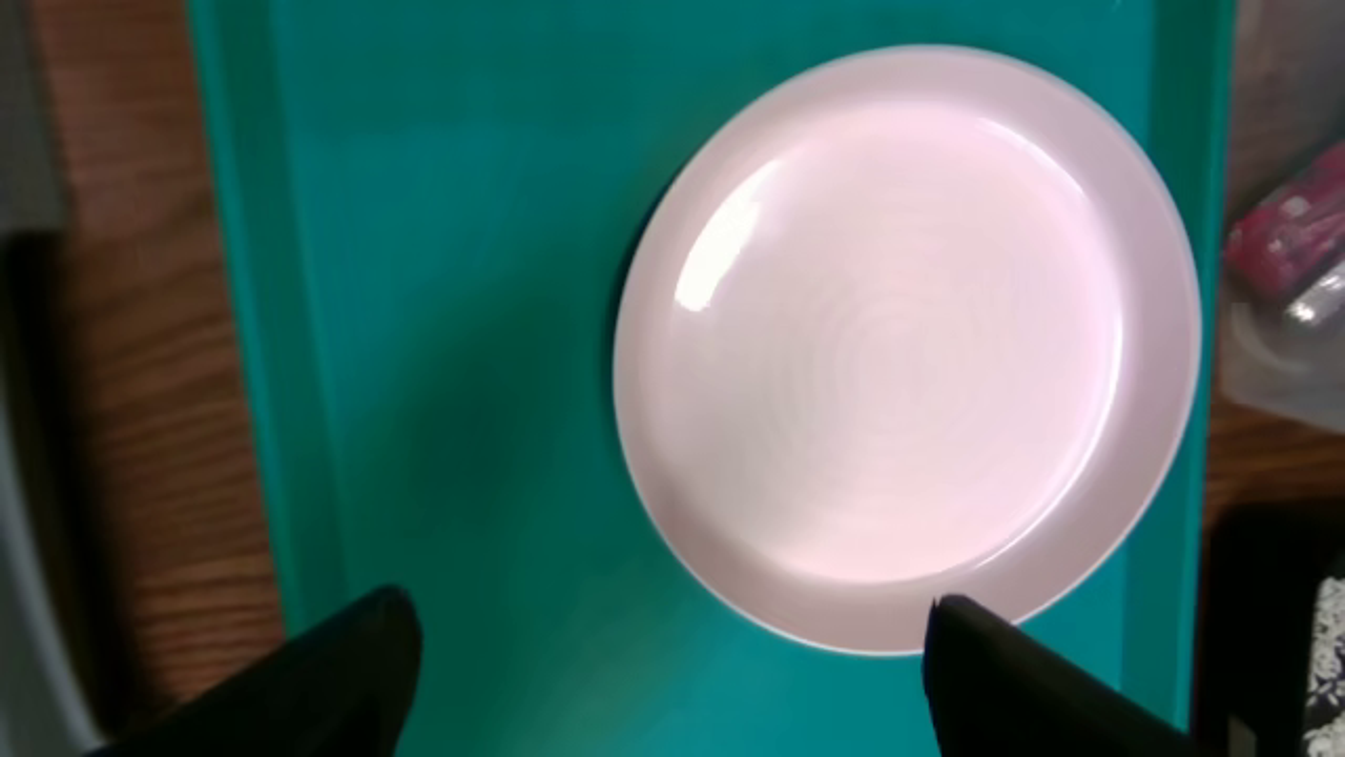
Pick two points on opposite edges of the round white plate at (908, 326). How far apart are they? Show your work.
True size ≈ 18.3 cm
Opposite edges: (620, 433), (1190, 262)
Apparent size = √((1190 − 620)² + (433 − 262)²) = 595 px
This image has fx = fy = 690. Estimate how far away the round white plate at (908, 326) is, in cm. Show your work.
Distance from the camera = focal length × true size / apparent size = 690 × 18.3 / 595 = 21.2 cm
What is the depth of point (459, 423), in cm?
21.5
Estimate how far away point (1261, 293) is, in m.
0.223
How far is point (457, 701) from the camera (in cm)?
23.0
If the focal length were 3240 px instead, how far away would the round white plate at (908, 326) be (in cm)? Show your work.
Distance from the camera = focal length × true size / apparent size = 3240 × 18.3 / 595 = 99.7 cm
